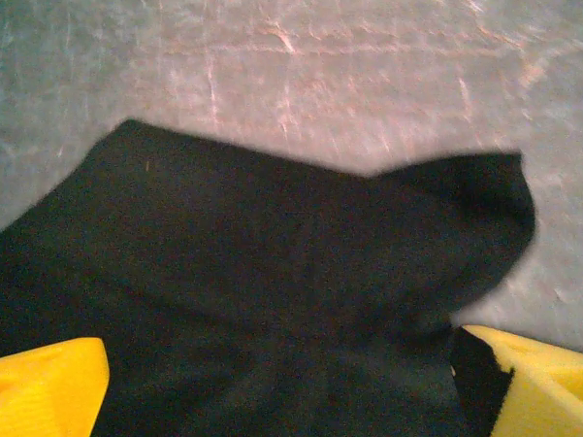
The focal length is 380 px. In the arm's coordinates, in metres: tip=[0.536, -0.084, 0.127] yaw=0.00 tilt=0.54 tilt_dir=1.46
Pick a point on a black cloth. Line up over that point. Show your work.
Black cloth: pixel (265, 295)
Where the gripper would land: (266, 288)
Error right in the image ≈ -0.001 m
Error up in the image ≈ -0.003 m
Image right, in the arm's axes = (cos(yaw), sin(yaw)) = (cos(0.00), sin(0.00)) = (1.000, 0.000)
Image up, in the arm's axes = (-sin(yaw), cos(yaw)) = (0.000, 1.000)
Move = error right * image right + error up * image up = -0.001 * (1.000, 0.000) + (-0.003) * (0.000, 1.000) = (-0.001, -0.003) m
New position = tip + move = (0.536, -0.084) + (-0.001, -0.003) = (0.535, -0.087) m
Distance to move = sqrt((-0.001)^2 + (-0.003)^2) = 0.003 m
Lined up to begin with (within 0.02 m)? 0.003 < 0.02, so yes
